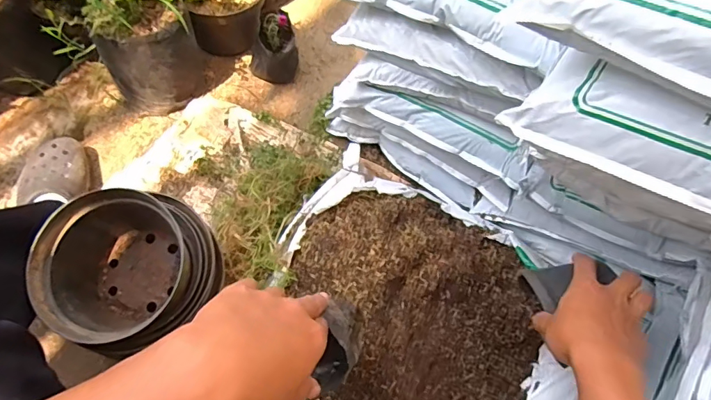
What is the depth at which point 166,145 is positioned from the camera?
2.541ft

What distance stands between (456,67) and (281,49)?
0.406 meters

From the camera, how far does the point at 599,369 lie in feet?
1.310

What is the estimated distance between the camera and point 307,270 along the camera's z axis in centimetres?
63.5

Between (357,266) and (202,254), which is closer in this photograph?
(202,254)

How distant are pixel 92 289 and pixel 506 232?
597 mm

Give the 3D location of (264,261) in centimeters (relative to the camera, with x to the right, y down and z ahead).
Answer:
(-13.0, 8.6, 63.6)

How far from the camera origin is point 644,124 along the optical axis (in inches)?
14.47

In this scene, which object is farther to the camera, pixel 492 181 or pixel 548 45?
pixel 492 181

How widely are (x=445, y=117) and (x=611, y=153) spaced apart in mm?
303

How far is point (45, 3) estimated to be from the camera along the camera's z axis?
0.731 metres

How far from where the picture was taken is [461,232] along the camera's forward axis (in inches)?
29.26

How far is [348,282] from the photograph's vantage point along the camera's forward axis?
612 millimetres

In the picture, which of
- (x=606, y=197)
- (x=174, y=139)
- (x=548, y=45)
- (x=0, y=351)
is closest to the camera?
(x=0, y=351)

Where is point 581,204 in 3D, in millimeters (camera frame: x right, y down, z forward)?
(309, 4, 647)

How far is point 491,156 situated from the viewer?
674mm

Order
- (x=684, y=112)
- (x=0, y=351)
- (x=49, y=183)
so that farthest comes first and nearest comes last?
(x=49, y=183)
(x=684, y=112)
(x=0, y=351)

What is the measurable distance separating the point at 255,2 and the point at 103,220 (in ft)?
1.662

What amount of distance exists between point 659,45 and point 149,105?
0.739m

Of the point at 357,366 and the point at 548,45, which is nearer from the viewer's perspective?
the point at 548,45

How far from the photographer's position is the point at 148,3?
0.700 metres

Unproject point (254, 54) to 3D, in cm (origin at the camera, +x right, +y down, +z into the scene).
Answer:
(-19.6, -28.2, 85.0)

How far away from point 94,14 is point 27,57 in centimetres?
17.1
